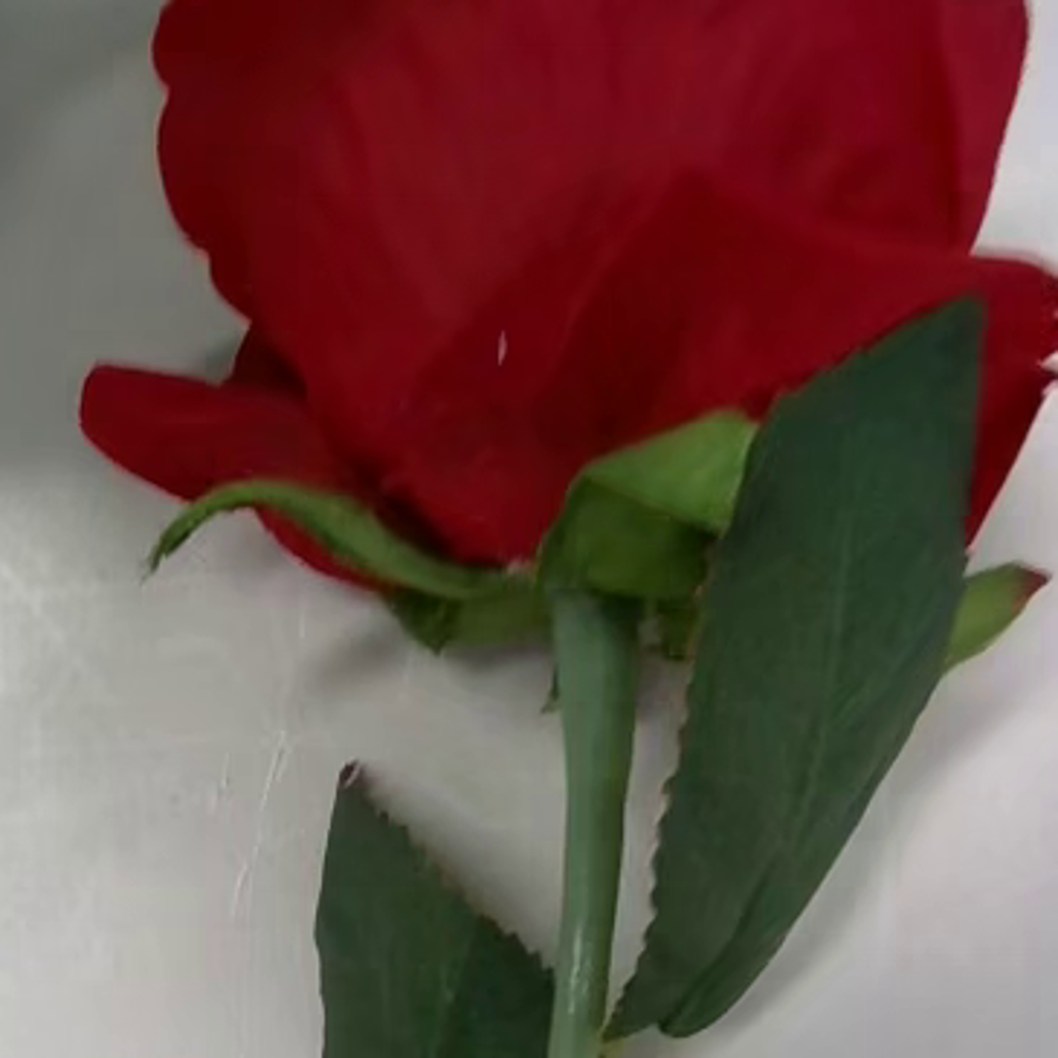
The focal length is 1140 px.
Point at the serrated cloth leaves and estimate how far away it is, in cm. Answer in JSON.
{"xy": [442, 1024], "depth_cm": 11.8}
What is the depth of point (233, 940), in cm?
13.3
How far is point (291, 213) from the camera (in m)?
0.09
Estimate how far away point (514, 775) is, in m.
0.14
